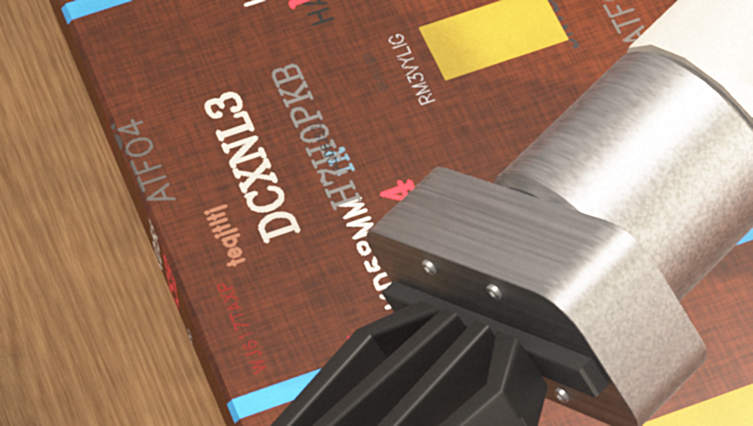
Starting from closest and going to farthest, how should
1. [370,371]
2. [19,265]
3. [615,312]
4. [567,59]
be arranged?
1. [615,312]
2. [370,371]
3. [567,59]
4. [19,265]

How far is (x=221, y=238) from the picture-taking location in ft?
3.44

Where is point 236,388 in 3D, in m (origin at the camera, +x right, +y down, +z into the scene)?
(-0.049, 0.061, 1.013)

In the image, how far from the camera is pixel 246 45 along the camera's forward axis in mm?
1098

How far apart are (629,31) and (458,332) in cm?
27.5

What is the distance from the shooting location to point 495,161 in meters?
1.06

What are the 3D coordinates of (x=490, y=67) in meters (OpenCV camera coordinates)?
(0.043, -0.055, 1.089)

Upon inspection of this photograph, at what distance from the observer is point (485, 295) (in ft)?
2.75

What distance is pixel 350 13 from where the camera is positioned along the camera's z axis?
3.625 feet

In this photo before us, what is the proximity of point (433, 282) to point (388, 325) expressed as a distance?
0.061 ft

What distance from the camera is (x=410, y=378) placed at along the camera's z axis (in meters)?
0.85

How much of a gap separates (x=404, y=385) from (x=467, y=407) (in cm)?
4.0

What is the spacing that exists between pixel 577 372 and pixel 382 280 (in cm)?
23.6

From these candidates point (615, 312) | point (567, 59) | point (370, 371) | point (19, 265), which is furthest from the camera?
point (19, 265)

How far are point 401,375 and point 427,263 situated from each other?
0.115 feet

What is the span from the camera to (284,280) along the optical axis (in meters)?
1.04

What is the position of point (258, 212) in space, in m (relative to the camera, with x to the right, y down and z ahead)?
(-0.043, 0.000, 1.054)

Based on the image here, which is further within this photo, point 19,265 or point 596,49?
point 19,265

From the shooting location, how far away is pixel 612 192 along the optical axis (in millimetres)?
836

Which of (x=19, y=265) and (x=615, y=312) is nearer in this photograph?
(x=615, y=312)

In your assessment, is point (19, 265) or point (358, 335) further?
point (19, 265)

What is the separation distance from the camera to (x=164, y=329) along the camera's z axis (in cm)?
192.9

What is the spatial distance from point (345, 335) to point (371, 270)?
0.03 meters
